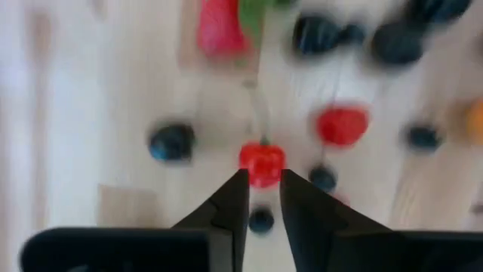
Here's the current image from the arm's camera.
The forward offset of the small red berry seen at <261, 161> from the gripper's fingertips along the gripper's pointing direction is 1.5 centimetres.
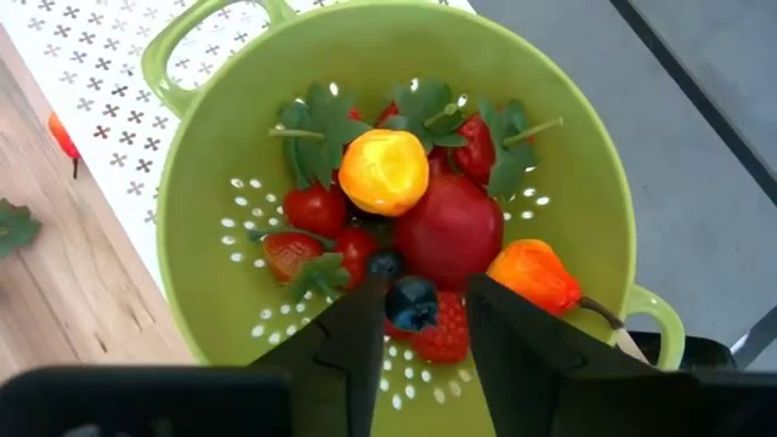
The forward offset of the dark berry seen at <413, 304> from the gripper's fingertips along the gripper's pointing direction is 0.8 centimetres.
